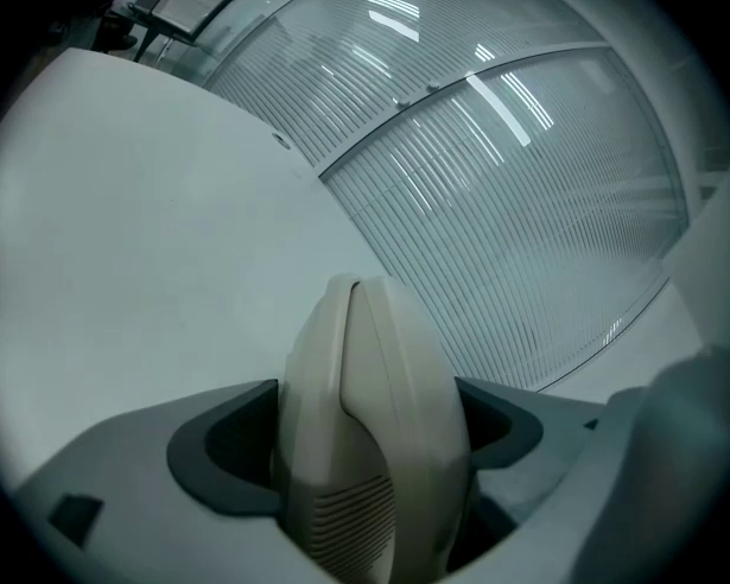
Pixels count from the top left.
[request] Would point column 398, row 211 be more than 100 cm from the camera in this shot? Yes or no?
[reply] no
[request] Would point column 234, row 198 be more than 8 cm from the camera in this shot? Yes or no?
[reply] yes
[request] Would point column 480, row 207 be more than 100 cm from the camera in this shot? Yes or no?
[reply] no
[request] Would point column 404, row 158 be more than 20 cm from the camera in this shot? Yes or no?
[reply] yes
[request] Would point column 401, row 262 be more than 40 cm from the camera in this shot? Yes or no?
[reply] yes
